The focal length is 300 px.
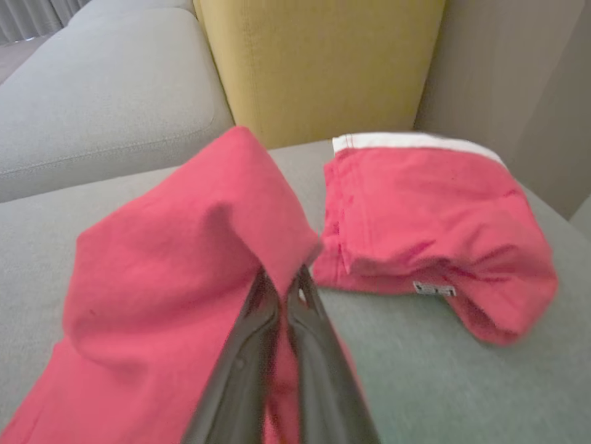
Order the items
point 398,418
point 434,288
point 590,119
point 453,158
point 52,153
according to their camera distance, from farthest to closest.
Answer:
1. point 52,153
2. point 590,119
3. point 453,158
4. point 434,288
5. point 398,418

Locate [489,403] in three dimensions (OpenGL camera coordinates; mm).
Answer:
(116, -109, -176)

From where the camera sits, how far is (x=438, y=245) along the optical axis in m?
0.189

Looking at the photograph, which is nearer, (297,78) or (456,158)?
(456,158)

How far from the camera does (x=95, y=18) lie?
121.3cm

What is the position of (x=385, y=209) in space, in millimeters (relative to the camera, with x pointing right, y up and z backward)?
(65, 9, -226)

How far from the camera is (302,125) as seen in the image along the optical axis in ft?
1.637

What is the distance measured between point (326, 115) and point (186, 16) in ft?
3.325

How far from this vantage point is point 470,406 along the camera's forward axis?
0.175 meters

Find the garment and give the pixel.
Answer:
[180, 259]

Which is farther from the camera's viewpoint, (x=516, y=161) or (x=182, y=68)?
(x=182, y=68)

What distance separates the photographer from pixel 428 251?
0.621 feet

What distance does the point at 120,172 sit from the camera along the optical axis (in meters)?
0.503

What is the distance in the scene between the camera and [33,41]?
2661mm

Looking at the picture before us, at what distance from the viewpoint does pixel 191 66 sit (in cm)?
71.7

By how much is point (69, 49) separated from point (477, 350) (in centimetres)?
117.1

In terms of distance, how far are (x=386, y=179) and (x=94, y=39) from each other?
1.095 metres

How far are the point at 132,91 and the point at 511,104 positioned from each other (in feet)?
2.075
